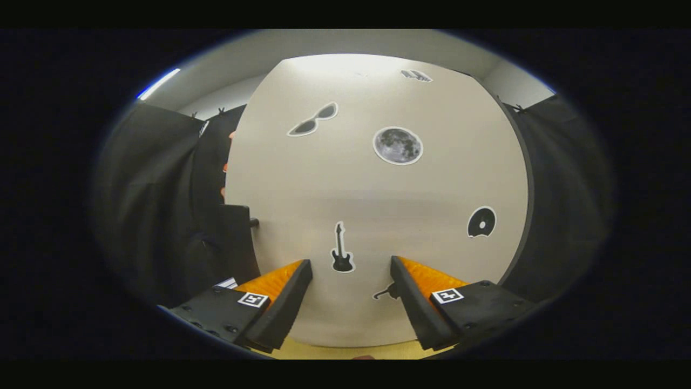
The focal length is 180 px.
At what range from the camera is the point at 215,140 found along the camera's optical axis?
86.1 cm

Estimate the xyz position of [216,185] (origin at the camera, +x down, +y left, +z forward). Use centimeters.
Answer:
(-11.4, 80.1, 83.8)

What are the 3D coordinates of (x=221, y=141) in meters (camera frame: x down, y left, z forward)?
(-0.441, 0.823, 0.854)

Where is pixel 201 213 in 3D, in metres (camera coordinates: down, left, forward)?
(0.084, 0.937, 0.826)

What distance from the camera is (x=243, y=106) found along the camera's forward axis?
873 millimetres

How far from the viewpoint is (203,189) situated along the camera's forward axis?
0.838m

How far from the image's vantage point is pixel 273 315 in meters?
0.065

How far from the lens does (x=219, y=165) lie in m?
0.843

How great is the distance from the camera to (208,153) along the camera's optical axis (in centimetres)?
85.6

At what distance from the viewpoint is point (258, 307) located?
6.6cm

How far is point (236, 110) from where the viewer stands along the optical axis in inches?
34.48

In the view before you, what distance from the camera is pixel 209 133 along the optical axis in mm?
877
